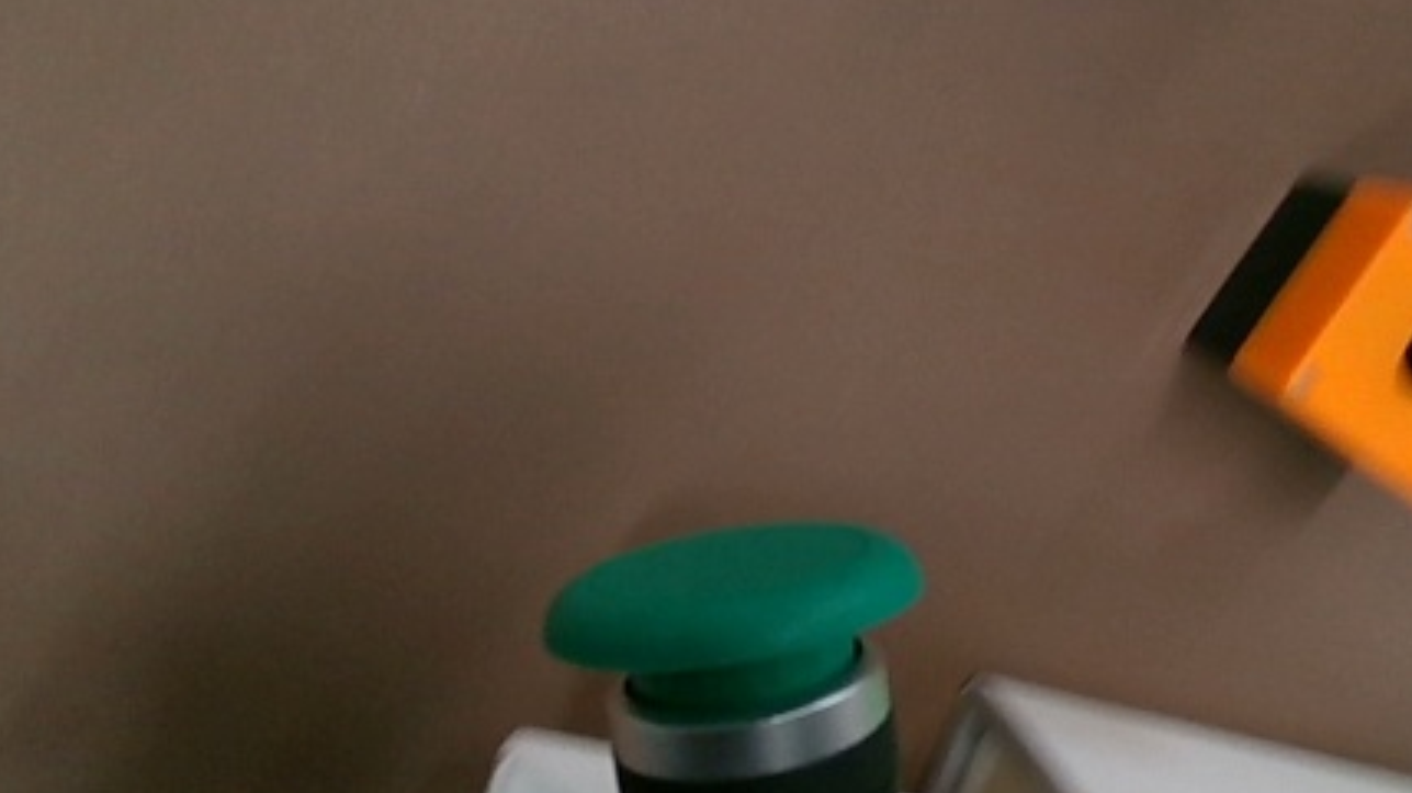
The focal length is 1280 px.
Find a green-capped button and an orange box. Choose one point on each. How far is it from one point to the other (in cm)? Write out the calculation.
Green-capped button: at (738, 610), depth ≈ 12.4 cm
Orange box: at (1403, 340), depth ≈ 38.9 cm
Gap across the image ≈ 17.8 cm
Depth gap = 38.9 − 12.4 = 26.5 cm
Straight-line distance = √(gap across the image² + depth gap²) = √(17.8² + 26.5²) = 31.9 cm
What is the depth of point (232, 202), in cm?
34.8
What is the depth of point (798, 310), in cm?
40.0
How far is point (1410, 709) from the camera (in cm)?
51.7
